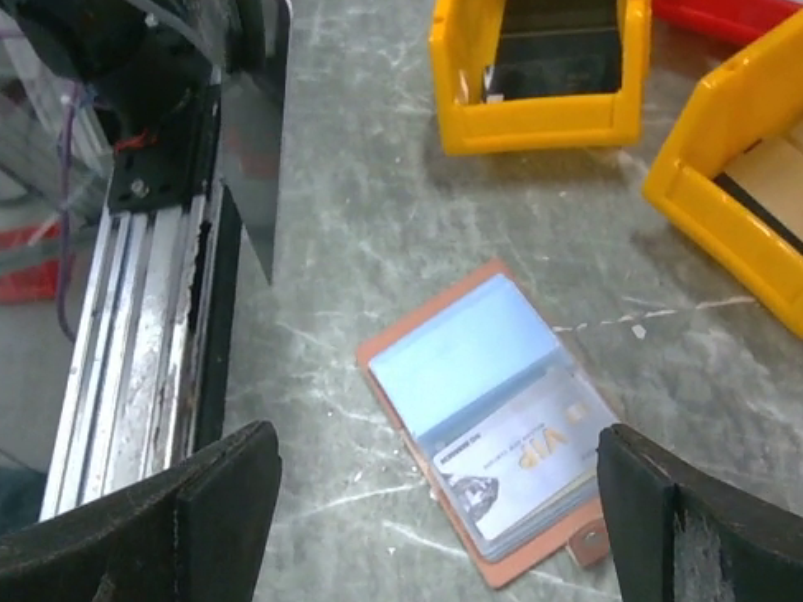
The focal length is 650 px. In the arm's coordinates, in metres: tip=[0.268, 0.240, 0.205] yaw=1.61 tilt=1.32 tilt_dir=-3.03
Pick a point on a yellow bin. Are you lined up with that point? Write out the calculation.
Yellow bin: at (470, 2)
Where the gripper would land if lowered straight down: (556, 547)
Offset right in the picture ≈ -0.032 m
Offset up in the picture ≈ 0.341 m
Picture right, in the arm's axes = (cos(yaw), sin(yaw)) = (cos(1.61), sin(1.61)) = (-0.039, 0.999)
Picture up, in the arm's axes = (-sin(yaw), cos(yaw)) = (-0.999, -0.039)
Move = offset right × picture right + offset up × picture up = -0.032 × (-0.039, 0.999) + 0.341 × (-0.999, -0.039) = (-0.339, -0.045) m
Target = tip + move = (0.268, 0.240) + (-0.339, -0.045) = (-0.071, 0.195) m
Distance to move = √((-0.339)² + (-0.045)²) = 0.342 m
Lined up (within 0.02 m)? 0.342 ≥ 0.02, so no
